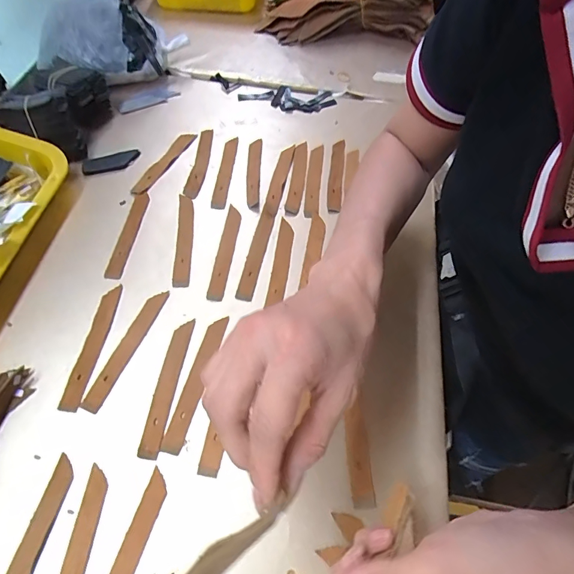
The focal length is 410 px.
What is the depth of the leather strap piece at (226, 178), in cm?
50.6
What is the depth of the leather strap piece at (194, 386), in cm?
36.0
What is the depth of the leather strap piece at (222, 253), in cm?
44.1
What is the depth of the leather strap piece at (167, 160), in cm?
51.0
